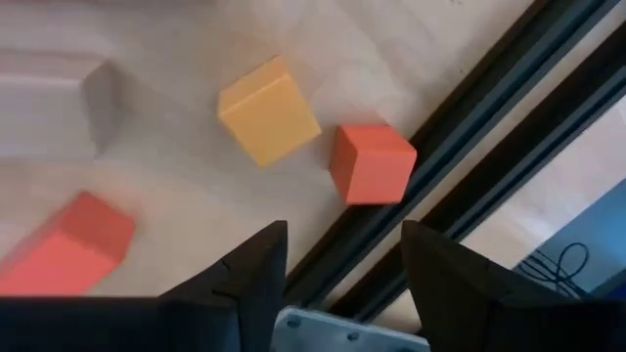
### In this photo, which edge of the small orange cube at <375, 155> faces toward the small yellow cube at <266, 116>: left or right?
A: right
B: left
B

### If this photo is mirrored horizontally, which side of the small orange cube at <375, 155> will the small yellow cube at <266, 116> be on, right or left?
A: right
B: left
A

